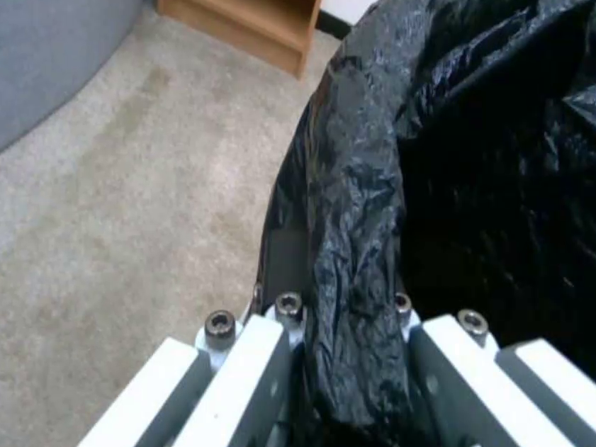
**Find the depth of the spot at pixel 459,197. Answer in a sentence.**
The distance from the camera to the spot at pixel 459,197 is 202 mm.

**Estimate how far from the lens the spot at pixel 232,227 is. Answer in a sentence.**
From the lens, the spot at pixel 232,227 is about 572 mm away.

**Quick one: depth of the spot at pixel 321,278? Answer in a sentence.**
The spot at pixel 321,278 is at a depth of 96 mm.

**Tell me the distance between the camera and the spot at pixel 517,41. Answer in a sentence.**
The camera sees the spot at pixel 517,41 at a depth of 157 mm.

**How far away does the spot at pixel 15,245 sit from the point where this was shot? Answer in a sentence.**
From the lens, the spot at pixel 15,245 is about 434 mm away.

